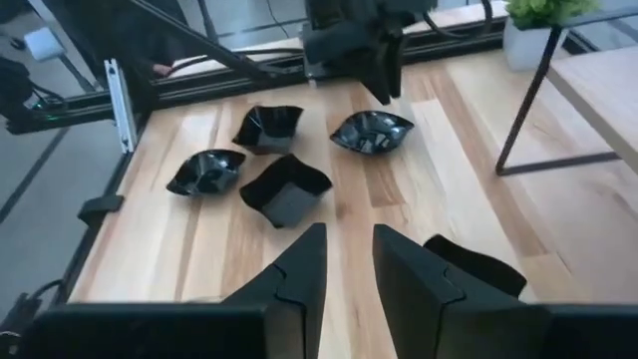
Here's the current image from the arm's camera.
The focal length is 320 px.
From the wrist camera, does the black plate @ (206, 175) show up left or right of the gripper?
left

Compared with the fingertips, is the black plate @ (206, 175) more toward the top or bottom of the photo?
top

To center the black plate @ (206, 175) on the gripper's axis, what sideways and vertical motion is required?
left: 0.163 m, then down: 0.090 m

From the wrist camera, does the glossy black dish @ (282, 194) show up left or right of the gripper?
left

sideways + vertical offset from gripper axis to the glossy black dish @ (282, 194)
left: 0.056 m, then down: 0.104 m

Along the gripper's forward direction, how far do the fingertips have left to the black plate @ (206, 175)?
0.316 m

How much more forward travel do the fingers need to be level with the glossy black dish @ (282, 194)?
0.279 m

